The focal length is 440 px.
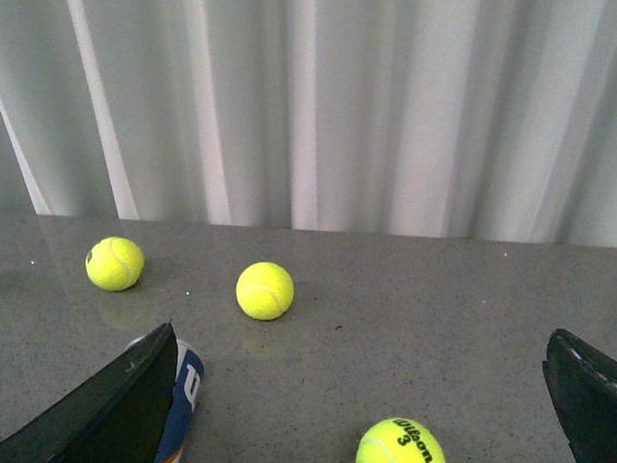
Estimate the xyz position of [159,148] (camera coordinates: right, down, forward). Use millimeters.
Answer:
(-229, -128, 686)

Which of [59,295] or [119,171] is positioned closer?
[59,295]

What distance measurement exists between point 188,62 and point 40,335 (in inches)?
15.27

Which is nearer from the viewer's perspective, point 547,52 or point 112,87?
point 547,52

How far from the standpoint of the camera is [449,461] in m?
0.36

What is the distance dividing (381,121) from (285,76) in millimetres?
148

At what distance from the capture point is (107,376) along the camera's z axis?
0.08 meters

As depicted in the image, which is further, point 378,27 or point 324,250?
point 324,250

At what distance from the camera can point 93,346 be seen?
484mm

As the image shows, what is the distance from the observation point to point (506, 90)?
601 mm

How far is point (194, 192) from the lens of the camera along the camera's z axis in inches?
28.73

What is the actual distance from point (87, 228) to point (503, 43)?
2.181 ft

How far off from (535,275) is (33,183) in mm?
774

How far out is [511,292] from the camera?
57.4 cm

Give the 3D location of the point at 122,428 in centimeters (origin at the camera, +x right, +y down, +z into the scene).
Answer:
(-3.3, 3.5, 7.8)

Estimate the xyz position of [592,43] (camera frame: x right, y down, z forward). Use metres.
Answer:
(0.351, -0.232, 0.538)

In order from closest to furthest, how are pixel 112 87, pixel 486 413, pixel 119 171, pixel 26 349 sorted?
1. pixel 486 413
2. pixel 26 349
3. pixel 112 87
4. pixel 119 171

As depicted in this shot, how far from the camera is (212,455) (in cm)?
37.1

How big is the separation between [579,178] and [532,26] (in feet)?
0.79

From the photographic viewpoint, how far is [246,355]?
0.47 meters

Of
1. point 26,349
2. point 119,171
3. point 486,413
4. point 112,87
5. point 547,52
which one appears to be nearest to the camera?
point 486,413

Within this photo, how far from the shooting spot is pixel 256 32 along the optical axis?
58.8 centimetres

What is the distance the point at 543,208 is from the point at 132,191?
633 mm
